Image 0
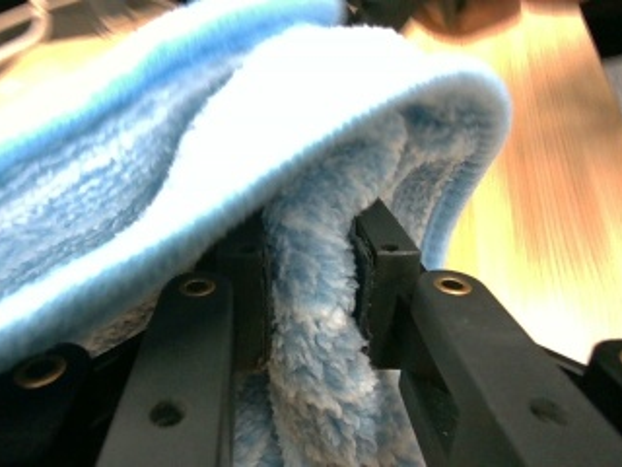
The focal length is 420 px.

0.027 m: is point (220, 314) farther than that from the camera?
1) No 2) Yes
2
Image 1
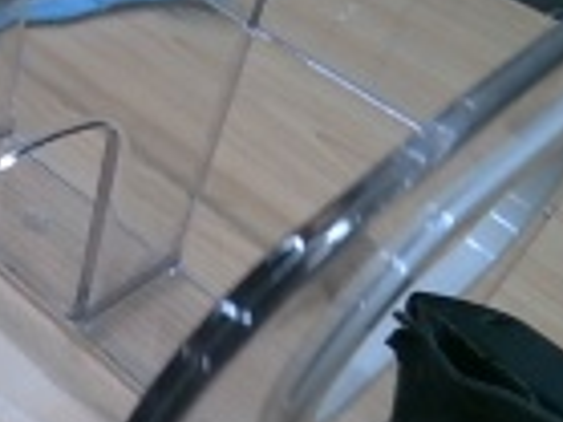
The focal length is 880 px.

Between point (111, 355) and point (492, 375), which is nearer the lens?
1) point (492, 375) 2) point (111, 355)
1
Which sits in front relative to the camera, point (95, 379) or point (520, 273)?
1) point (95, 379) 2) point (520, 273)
1
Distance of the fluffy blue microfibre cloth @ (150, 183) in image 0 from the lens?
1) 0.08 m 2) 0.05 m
1
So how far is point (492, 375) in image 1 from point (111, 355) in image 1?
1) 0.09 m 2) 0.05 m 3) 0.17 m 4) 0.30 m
3
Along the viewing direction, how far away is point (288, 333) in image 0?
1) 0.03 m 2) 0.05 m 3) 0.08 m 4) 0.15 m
3
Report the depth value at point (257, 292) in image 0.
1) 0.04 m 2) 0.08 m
2
